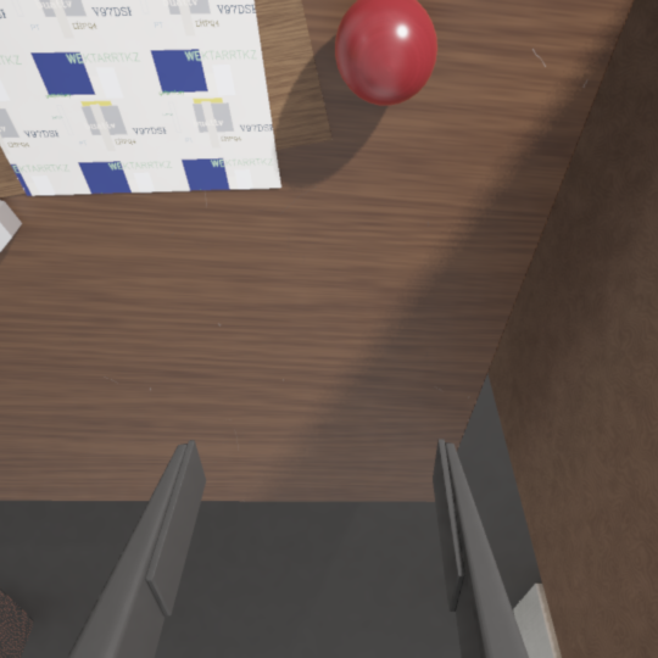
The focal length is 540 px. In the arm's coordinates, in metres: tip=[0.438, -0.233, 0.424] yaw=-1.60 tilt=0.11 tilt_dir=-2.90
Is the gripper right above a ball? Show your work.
Ball: at (385, 50)
Where the gripper would land: (329, 36)
Gap right in the picture ≈ 0.034 m
Gap up in the picture ≈ 0.012 m (measured parallel to the ground, though from here the point appears below the landing spot)
Picture right, in the arm's axes = (cos(yaw), sin(yaw)) = (cos(-1.60), sin(-1.60)) = (-0.029, -1.000)
Picture up, in the arm's axes = (-sin(yaw), cos(yaw)) = (1.000, -0.029)
Move = gap right × picture right + gap up × picture up = 0.034 × (-0.029, -1.000) + 0.012 × (1.000, -0.029) = (0.011, -0.034) m
Target = tip + move = (0.438, -0.233) + (0.011, -0.034) = (0.449, -0.267) m
Distance to move = √(0.011² + (-0.034)²) = 0.036 m
Lined up (within 0.02 m)? 0.036 ≥ 0.02, so no
